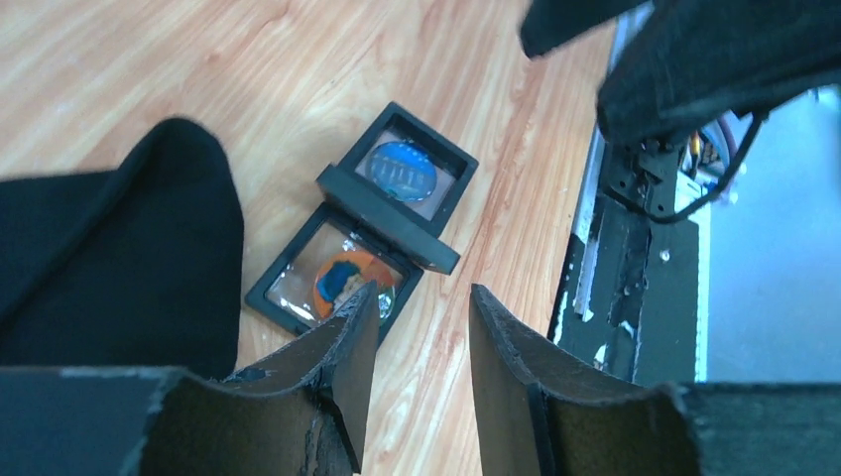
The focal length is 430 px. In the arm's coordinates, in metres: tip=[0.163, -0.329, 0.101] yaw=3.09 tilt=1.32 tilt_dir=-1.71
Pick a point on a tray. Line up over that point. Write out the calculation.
Tray: pixel (260, 290)
Going straight down, the gripper lands at: (363, 340)
Offset right in the image ≈ -0.055 m
Offset up in the image ≈ 0.019 m
Image right, in the arm's axes = (cos(yaw), sin(yaw)) = (cos(3.09), sin(3.09)) = (-0.999, 0.052)
Image up, in the arm's axes = (-sin(yaw), cos(yaw)) = (-0.052, -0.999)
Move = offset right × image right + offset up × image up = -0.055 × (-0.999, 0.052) + 0.019 × (-0.052, -0.999) = (0.054, -0.022) m
Target = tip + move = (0.163, -0.329) + (0.054, -0.022) = (0.217, -0.351) m
Distance to move = √(0.054² + (-0.022)²) = 0.058 m
Lined up already (within 0.02 m)? 0.058 ≥ 0.02, so no
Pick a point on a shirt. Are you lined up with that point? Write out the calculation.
Shirt: pixel (118, 248)
Going straight down, the gripper lands at: (363, 340)
Offset right in the image ≈ -0.110 m
Offset up in the image ≈ 0.021 m
Image right, in the arm's axes = (cos(yaw), sin(yaw)) = (cos(3.09), sin(3.09)) = (-0.999, 0.052)
Image up, in the arm's axes = (-sin(yaw), cos(yaw)) = (-0.052, -0.999)
Move = offset right × image right + offset up × image up = -0.110 × (-0.999, 0.052) + 0.021 × (-0.052, -0.999) = (0.109, -0.027) m
Target = tip + move = (0.163, -0.329) + (0.109, -0.027) = (0.272, -0.356) m
Distance to move = √(0.109² + (-0.027)²) = 0.112 m
Lined up (within 0.02 m)? 0.112 ≥ 0.02, so no
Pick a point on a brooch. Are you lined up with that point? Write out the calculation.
Brooch: pixel (403, 172)
Going straight down, the gripper lands at: (363, 340)
Offset right in the image ≈ 0.014 m
Offset up in the image ≈ 0.100 m
Image right, in the arm's axes = (cos(yaw), sin(yaw)) = (cos(3.09), sin(3.09)) = (-0.999, 0.052)
Image up, in the arm's axes = (-sin(yaw), cos(yaw)) = (-0.052, -0.999)
Move = offset right × image right + offset up × image up = 0.014 × (-0.999, 0.052) + 0.100 × (-0.052, -0.999) = (-0.019, -0.099) m
Target = tip + move = (0.163, -0.329) + (-0.019, -0.099) = (0.144, -0.428) m
Distance to move = √((-0.019)² + (-0.099)²) = 0.101 m
Lined up (within 0.02 m)? 0.101 ≥ 0.02, so no
